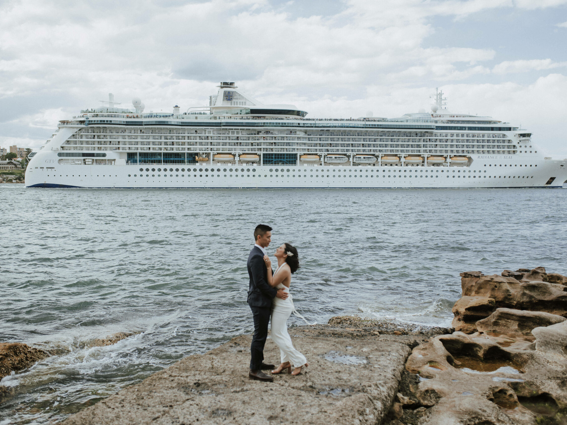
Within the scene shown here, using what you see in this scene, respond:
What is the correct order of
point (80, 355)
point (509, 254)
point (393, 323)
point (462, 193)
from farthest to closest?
point (462, 193)
point (509, 254)
point (393, 323)
point (80, 355)

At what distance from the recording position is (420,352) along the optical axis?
207 inches

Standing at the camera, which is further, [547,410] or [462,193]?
[462,193]

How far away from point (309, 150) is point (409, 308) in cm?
4969

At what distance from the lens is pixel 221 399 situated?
3.99 meters

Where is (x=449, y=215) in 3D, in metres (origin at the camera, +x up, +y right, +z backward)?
(-0.21, 10.89, -27.94)

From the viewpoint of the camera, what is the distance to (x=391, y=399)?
4.02 meters

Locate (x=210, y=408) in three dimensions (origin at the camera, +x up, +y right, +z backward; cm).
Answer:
(-174, -64, -379)

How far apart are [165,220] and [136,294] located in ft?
49.3

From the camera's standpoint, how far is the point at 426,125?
5850cm

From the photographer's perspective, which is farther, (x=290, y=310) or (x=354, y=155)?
(x=354, y=155)

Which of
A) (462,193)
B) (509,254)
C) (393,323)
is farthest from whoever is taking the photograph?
(462,193)

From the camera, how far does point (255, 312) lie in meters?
4.32

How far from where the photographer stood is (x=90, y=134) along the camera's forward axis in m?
55.4

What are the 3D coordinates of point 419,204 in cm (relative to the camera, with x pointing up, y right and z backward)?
(69, 1172, -3674)

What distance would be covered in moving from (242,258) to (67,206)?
80.1 feet

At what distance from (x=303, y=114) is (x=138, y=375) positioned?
58535 millimetres

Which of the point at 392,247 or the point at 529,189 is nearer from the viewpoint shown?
the point at 392,247

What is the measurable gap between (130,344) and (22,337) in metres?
1.85

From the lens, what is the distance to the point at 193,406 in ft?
12.6

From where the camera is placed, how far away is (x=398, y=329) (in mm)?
7209

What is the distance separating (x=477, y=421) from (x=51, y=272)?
11.6 meters

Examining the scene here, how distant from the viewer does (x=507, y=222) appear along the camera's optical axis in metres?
24.7
